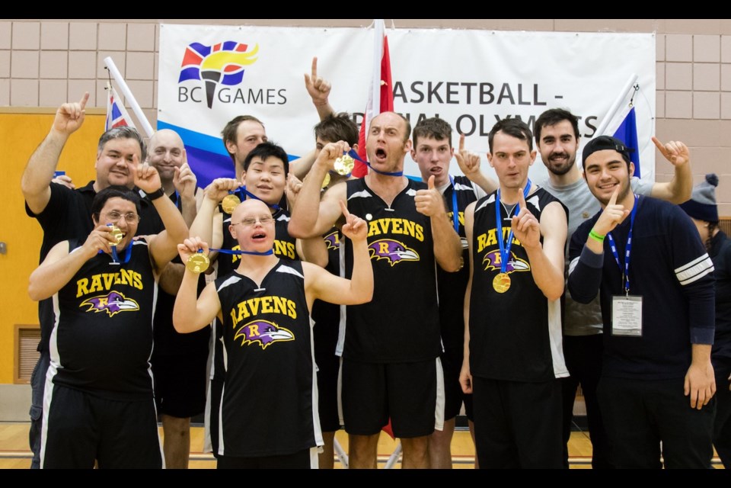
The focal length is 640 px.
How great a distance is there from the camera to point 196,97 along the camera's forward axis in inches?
228

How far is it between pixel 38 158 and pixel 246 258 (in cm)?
125

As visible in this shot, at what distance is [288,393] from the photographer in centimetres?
303

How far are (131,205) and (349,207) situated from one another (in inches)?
46.1

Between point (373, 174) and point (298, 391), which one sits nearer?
point (298, 391)

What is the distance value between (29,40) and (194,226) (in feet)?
13.9

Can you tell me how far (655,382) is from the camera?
310cm

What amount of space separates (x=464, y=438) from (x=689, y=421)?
312 centimetres

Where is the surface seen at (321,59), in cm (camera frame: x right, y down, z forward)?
(-40, -171, 590)

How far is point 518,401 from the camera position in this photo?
3.21 meters

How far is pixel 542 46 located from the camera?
5.89m

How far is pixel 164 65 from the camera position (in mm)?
5828

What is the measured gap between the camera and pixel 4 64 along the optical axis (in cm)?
638

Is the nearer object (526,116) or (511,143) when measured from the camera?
(511,143)

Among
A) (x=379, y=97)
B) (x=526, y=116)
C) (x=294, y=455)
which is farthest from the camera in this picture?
(x=526, y=116)

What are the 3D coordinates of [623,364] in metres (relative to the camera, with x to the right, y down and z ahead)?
(1.29, 0.60, 3.19)

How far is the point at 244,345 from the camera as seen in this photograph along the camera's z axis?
3066mm

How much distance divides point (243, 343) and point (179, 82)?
3537mm

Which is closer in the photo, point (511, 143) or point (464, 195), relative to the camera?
point (511, 143)

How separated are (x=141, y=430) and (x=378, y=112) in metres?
2.47

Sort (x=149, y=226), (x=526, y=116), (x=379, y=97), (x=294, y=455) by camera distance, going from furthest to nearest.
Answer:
1. (x=526, y=116)
2. (x=379, y=97)
3. (x=149, y=226)
4. (x=294, y=455)

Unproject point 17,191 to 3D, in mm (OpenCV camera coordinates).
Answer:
(-3467, -519, 6348)

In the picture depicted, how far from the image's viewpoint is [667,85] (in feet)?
20.7
